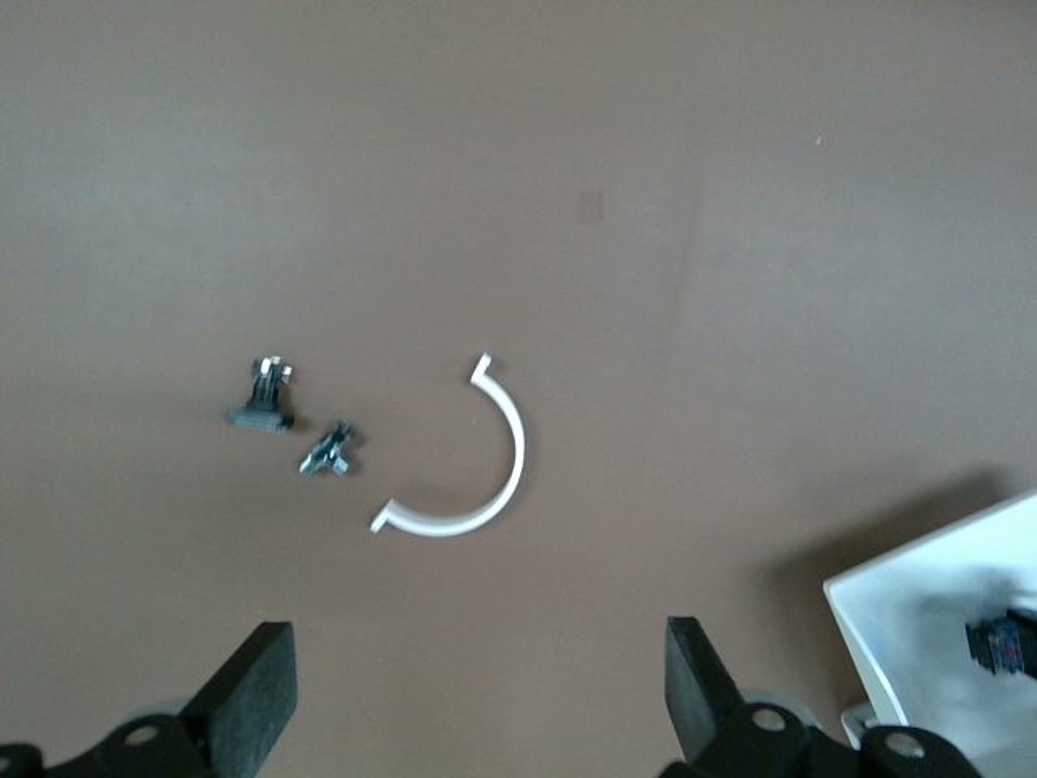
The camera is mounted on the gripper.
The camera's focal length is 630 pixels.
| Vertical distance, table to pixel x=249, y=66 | 0 mm |
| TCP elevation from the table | 432 mm |
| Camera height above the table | 588 mm |
